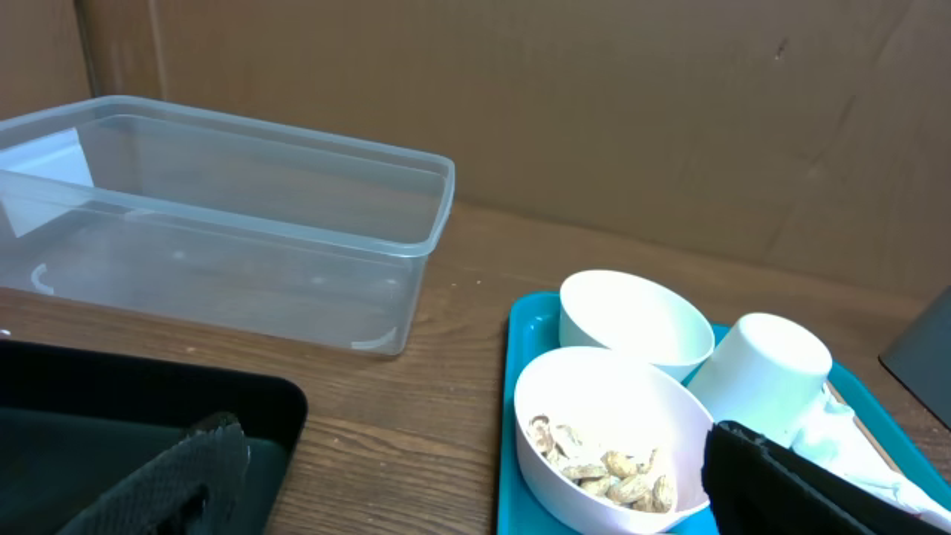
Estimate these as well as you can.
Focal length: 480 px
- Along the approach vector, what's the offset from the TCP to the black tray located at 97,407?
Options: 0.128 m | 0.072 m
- 0.128 m
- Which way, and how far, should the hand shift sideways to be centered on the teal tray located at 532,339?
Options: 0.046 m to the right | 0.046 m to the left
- 0.046 m to the right
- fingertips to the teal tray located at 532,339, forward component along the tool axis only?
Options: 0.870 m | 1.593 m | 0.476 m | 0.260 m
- 0.260 m
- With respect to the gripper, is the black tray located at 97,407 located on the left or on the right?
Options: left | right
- left
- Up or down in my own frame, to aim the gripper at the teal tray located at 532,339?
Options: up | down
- down
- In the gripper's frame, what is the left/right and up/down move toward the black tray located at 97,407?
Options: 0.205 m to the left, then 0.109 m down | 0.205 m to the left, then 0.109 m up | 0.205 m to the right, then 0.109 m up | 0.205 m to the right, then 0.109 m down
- 0.205 m to the left, then 0.109 m down
